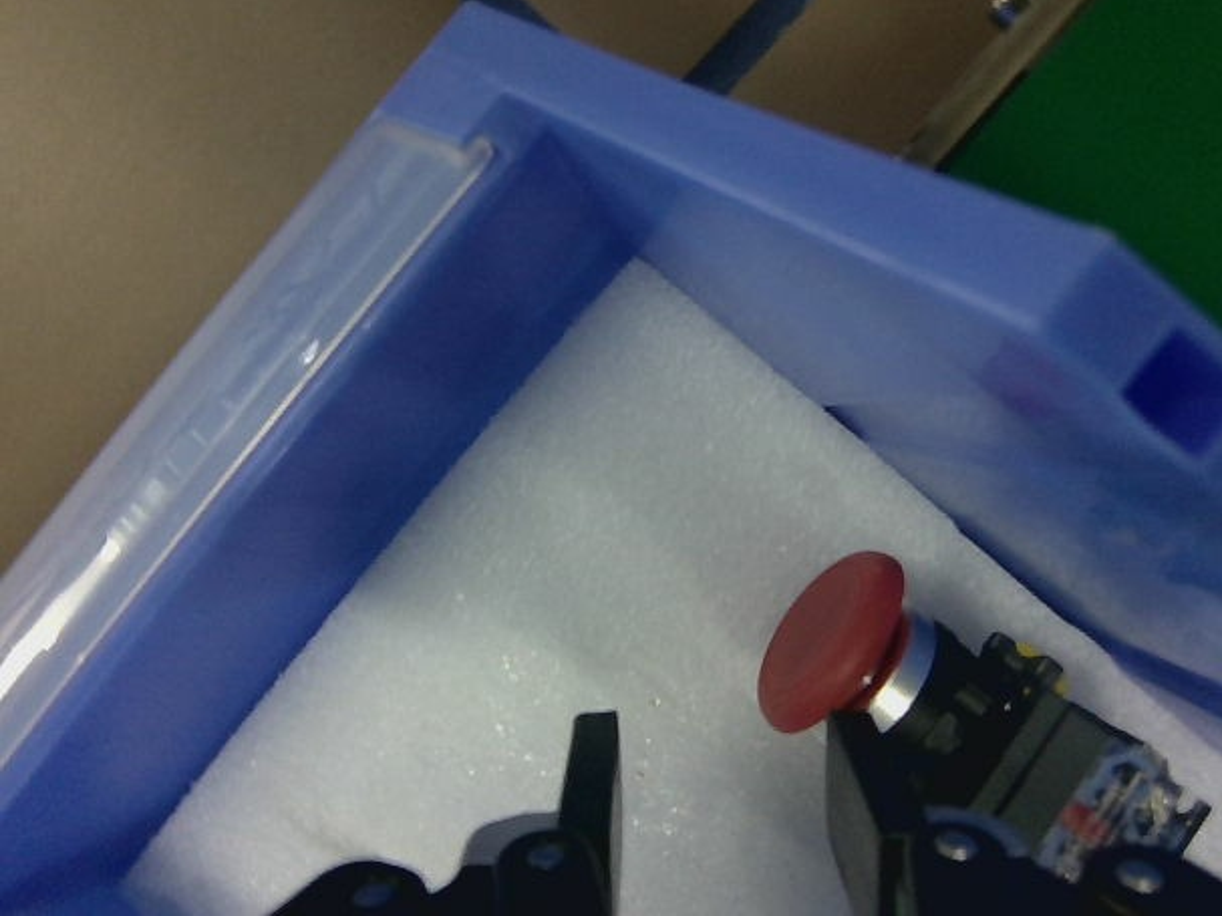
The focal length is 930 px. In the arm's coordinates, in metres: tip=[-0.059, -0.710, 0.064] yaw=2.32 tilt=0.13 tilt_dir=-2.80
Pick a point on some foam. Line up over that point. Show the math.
Foam: pixel (611, 554)
Spot straight below the gripper: (700, 707)
Offset right in the picture ≈ -0.018 m
Offset up in the picture ≈ 0.033 m
Picture right, in the arm's axes = (cos(yaw), sin(yaw)) = (cos(2.32), sin(2.32)) = (-0.681, 0.732)
Picture up, in the arm's axes = (-sin(yaw), cos(yaw)) = (-0.732, -0.681)
Move = offset right × picture right + offset up × picture up = -0.018 × (-0.681, 0.732) + 0.033 × (-0.732, -0.681) = (-0.012, -0.036) m
Target = tip + move = (-0.059, -0.710) + (-0.012, -0.036) = (-0.071, -0.746) m
Distance to move = √((-0.012)² + (-0.036)²) = 0.038 m
Lined up before the move (within 0.02 m)? 0.038 ≥ 0.02, so no
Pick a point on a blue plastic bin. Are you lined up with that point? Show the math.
Blue plastic bin: pixel (981, 333)
Spot straight below the gripper: (700, 707)
Offset right in the picture ≈ 0.021 m
Offset up in the picture ≈ 0.068 m
Picture right, in the arm's axes = (cos(yaw), sin(yaw)) = (cos(2.32), sin(2.32)) = (-0.681, 0.732)
Picture up, in the arm's axes = (-sin(yaw), cos(yaw)) = (-0.732, -0.681)
Move = offset right × picture right + offset up × picture up = 0.021 × (-0.681, 0.732) + 0.068 × (-0.732, -0.681) = (-0.064, -0.031) m
Target = tip + move = (-0.059, -0.710) + (-0.064, -0.031) = (-0.123, -0.741) m
Distance to move = √((-0.064)² + (-0.031)²) = 0.071 m
Lined up (within 0.02 m)? 0.071 ≥ 0.02, so no
